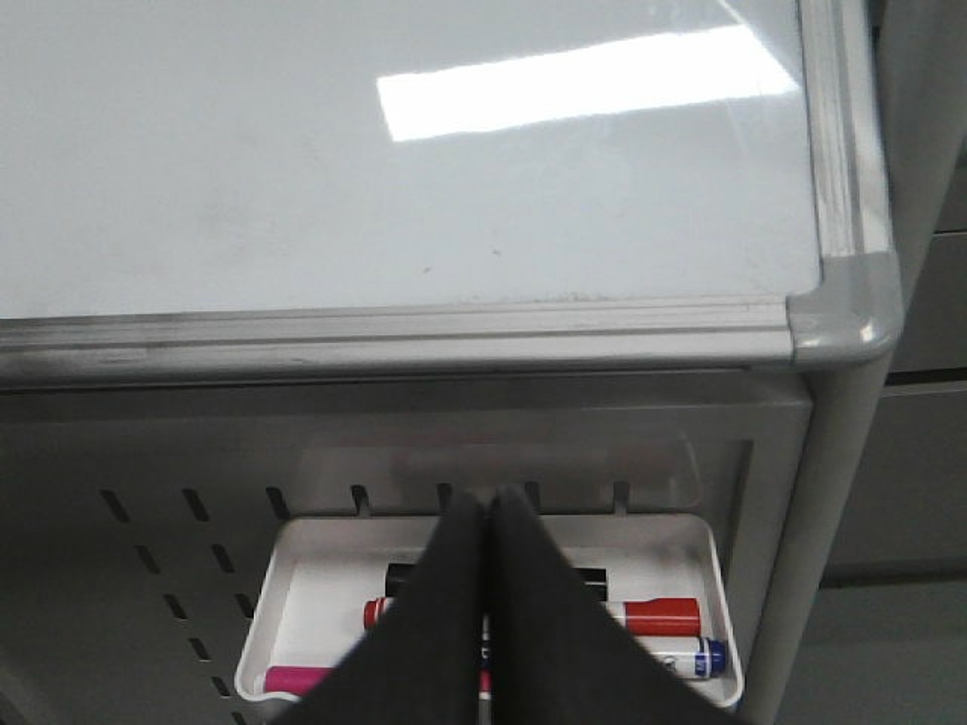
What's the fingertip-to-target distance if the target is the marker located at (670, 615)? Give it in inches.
I estimate 9.3 in.
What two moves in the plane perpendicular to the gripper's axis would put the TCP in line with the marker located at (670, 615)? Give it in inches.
It's 3.2 in right and 6.0 in down in the gripper's frame.
